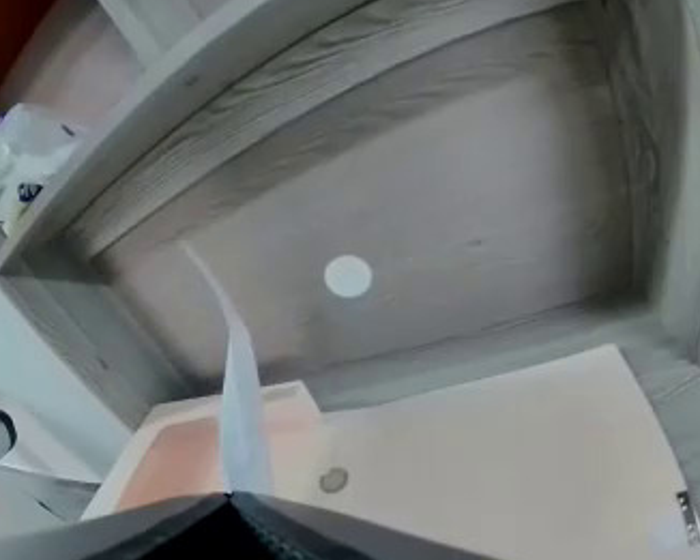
Is the separation between the point at 63,325 and the camera under 20 cm? Answer yes or no.
Answer: no
depth of the point at 449,189
(in centimetres)
Answer: 30.8 cm
The point at 278,82 is how far from the point at 449,189 in centimetres?
Answer: 17.4 cm
